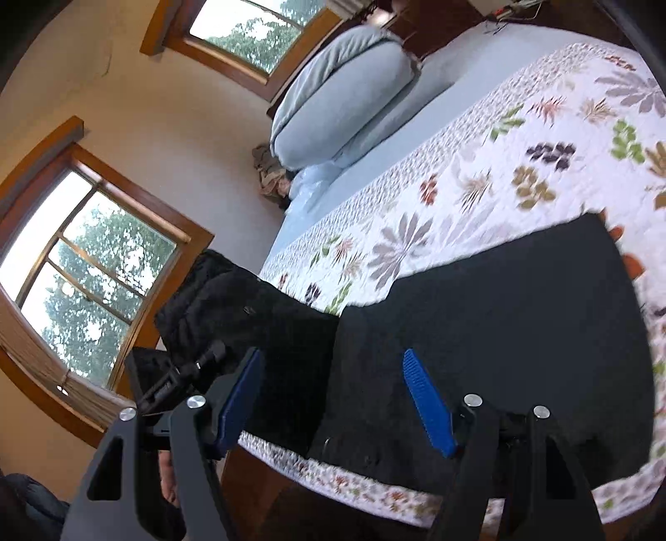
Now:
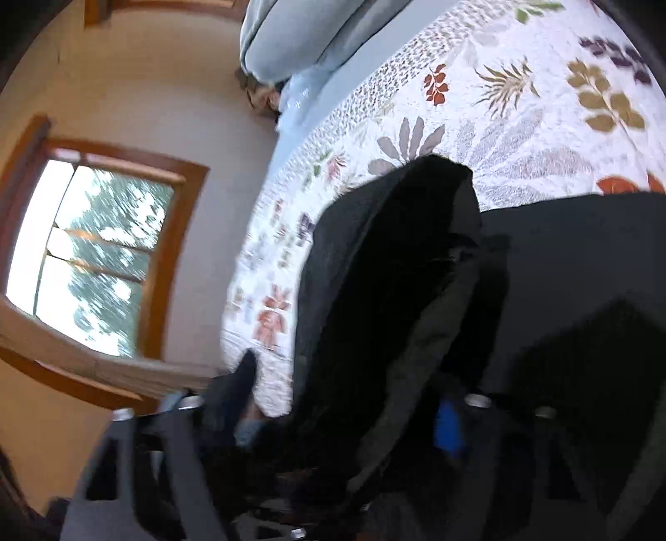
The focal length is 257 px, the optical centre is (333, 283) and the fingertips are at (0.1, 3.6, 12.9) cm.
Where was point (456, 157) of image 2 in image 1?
[438, 240]
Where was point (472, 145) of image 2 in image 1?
[449, 231]
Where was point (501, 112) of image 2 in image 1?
[469, 208]
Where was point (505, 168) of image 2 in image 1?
[469, 241]
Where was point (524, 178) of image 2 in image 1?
[479, 244]
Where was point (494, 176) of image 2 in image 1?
[461, 247]
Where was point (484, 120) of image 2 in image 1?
[458, 214]
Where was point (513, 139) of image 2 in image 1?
[475, 223]
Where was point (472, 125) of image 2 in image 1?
[451, 218]
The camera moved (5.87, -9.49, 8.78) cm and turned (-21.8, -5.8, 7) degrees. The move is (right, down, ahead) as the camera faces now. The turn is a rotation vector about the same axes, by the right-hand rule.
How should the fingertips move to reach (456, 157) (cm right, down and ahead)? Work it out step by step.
Match in image 1: (438, 240)
Lens distortion: too large to triangulate
Depth by eye ≈ 21.8 cm
Right of the camera ≈ 12.5 cm
Down from the camera ≈ -12.8 cm
From the fingertips = (right, down, depth) - fingertips = (12.5, -12.8, 21.8) - (0.1, 3.6, 12.9) = (12.4, -16.4, 8.9) cm
Would closing now pinch that exact spot? no
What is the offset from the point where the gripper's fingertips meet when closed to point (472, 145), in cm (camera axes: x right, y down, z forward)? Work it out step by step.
Match in image 1: (449, 231)
Lens distortion: too large to triangulate
Depth by eye ≈ 20.0 cm
Right of the camera ≈ 13.7 cm
Down from the camera ≈ -13.6 cm
From the fingertips = (right, down, depth) - fingertips = (13.7, -13.6, 20.0) - (0.1, 3.6, 12.9) = (13.6, -17.2, 7.1) cm
Would closing now pinch that exact spot? no
